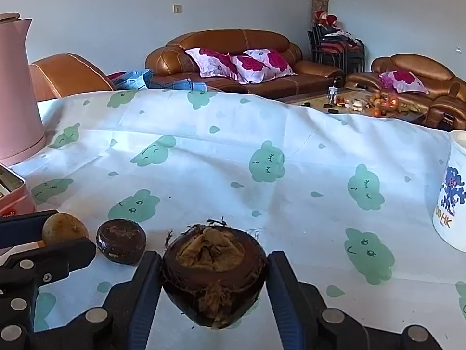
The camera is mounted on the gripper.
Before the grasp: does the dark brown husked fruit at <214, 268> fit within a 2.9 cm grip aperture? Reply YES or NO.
NO
